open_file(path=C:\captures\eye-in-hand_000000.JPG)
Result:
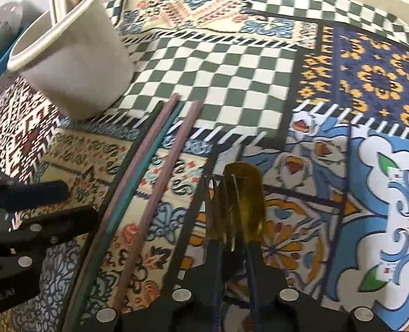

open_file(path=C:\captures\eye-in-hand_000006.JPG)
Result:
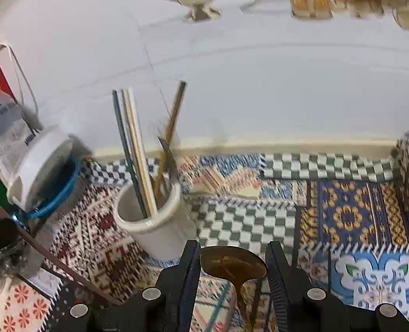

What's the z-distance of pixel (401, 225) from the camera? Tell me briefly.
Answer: The depth is 24.7 cm.
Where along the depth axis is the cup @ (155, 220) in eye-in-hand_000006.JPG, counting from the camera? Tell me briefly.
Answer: The cup @ (155, 220) in eye-in-hand_000006.JPG sits about 25.8 cm away.
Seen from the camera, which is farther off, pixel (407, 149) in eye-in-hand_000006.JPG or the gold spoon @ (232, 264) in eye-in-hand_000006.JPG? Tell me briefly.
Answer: Looks like pixel (407, 149) in eye-in-hand_000006.JPG.
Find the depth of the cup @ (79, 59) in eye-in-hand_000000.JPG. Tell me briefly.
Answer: The camera is 14.8 cm from the cup @ (79, 59) in eye-in-hand_000000.JPG.
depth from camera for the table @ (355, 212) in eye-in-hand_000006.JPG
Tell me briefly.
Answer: The camera is 28.9 cm from the table @ (355, 212) in eye-in-hand_000006.JPG.
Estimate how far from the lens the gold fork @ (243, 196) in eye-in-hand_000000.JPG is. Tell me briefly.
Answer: I'd say 12.6 cm.
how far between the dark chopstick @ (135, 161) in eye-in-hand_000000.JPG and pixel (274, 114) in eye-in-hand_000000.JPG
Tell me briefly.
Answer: About 10.0 cm apart.
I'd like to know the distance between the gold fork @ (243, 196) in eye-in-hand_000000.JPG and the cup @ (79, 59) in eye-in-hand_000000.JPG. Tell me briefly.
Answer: It comes to 14.9 cm.
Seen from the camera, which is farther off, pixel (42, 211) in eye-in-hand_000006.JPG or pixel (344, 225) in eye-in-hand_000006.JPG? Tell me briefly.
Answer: The more distant is pixel (42, 211) in eye-in-hand_000006.JPG.
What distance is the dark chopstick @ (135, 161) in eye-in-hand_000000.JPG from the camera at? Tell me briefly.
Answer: 16.5 cm, roughly.
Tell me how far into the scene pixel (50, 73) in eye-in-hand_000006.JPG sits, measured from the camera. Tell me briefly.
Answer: I'd say 40.2 cm.
